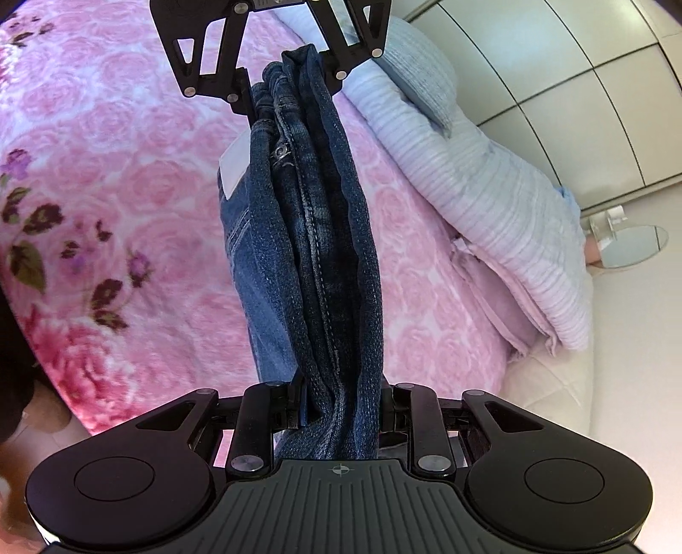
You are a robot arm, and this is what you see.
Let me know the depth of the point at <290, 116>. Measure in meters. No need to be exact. 0.11 meters
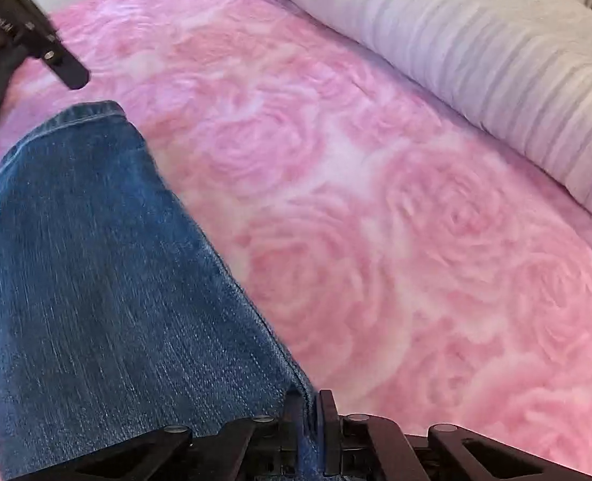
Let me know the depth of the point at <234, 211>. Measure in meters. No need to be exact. 0.26 meters
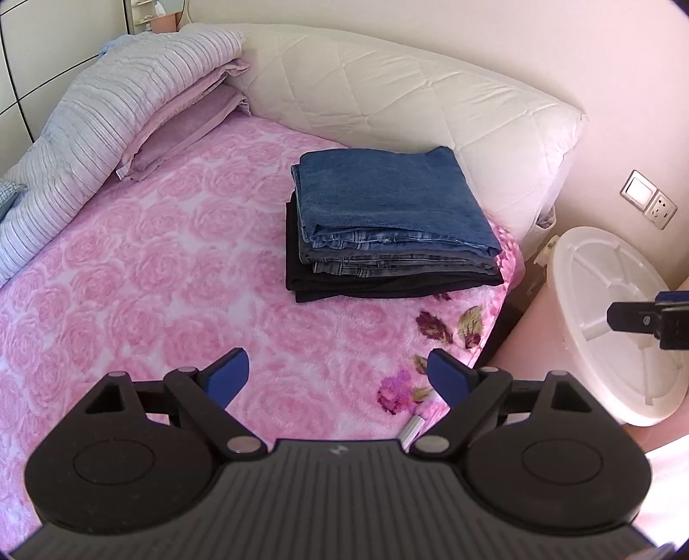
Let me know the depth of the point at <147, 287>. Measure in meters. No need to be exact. 0.50 meters
